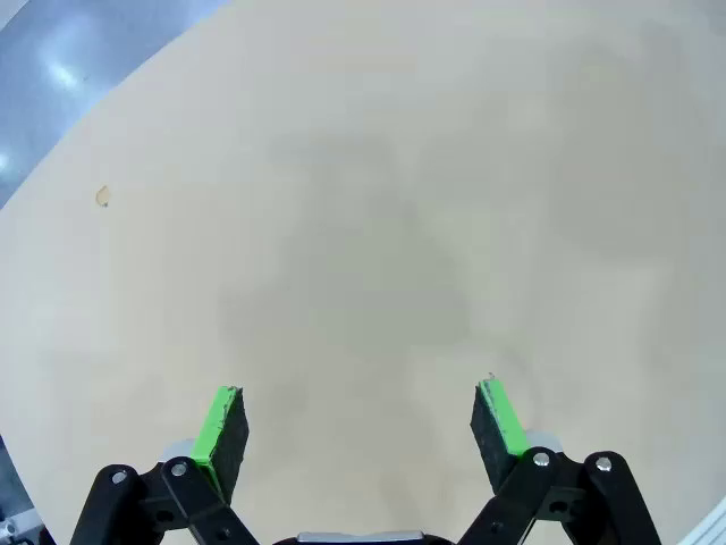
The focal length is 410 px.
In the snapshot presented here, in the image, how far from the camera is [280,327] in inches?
10.29

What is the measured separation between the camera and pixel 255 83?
287mm

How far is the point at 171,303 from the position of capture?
27.3 cm

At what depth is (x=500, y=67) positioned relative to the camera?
0.875ft

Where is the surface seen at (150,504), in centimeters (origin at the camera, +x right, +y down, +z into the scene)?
(-5.8, 6.2, 9.1)

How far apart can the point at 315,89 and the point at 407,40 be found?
0.081m

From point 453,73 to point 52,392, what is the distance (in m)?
0.419

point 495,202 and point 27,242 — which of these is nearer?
point 495,202

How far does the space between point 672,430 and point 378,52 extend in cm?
35.4

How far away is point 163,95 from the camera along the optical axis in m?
0.298

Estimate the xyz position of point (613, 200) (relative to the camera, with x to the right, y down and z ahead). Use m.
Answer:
(0.175, -0.055, 0.246)

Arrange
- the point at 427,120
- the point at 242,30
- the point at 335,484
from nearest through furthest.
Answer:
1. the point at 335,484
2. the point at 427,120
3. the point at 242,30

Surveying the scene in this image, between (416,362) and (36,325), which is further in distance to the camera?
(36,325)

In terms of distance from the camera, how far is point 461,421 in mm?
241

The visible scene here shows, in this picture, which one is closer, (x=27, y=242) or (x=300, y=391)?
(x=300, y=391)

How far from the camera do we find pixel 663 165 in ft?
0.800

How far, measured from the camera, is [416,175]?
26.3cm

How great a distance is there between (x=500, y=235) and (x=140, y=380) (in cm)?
27.4

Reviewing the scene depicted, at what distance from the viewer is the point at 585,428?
23.0 cm

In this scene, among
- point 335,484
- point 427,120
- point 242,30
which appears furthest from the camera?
point 242,30

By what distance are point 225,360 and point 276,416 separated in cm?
5.1

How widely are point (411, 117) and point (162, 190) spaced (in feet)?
0.630

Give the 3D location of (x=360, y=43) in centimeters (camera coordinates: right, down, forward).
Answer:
(-0.1, -18.1, 28.1)
